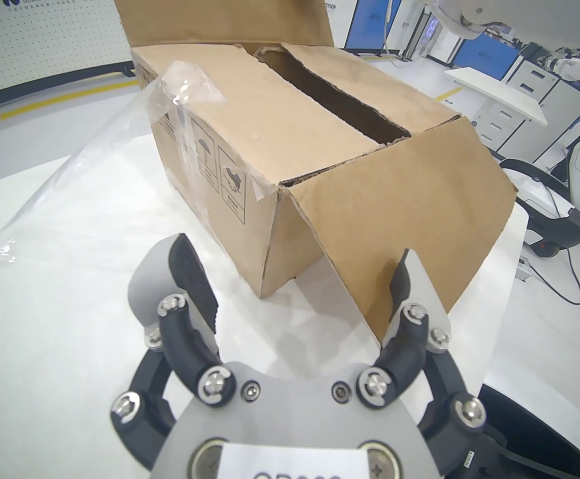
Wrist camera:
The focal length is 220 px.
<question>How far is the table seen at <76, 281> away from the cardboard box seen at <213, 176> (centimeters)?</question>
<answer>around 18.7 centimeters</answer>
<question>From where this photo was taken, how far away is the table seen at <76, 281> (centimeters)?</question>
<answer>around 21.1 centimeters</answer>
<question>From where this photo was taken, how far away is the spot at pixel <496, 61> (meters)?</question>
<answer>around 4.519 meters</answer>
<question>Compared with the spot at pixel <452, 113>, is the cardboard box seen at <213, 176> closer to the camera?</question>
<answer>yes</answer>
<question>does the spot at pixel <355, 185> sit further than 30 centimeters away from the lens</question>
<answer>no</answer>
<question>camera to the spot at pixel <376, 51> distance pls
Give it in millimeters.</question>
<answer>around 3986 millimeters</answer>
